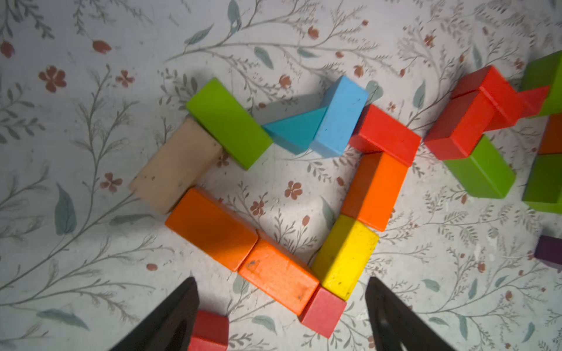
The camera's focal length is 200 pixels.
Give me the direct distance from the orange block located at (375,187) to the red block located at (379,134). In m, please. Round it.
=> That's roughly 0.04 m.
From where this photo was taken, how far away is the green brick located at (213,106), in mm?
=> Maybe 138 mm.
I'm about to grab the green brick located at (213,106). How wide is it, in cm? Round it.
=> About 3 cm.
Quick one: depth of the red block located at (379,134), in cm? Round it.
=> The depth is 17 cm.
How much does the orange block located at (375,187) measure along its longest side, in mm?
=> Best guess, 59 mm.
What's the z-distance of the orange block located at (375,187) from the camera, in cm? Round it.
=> About 17 cm from the camera.
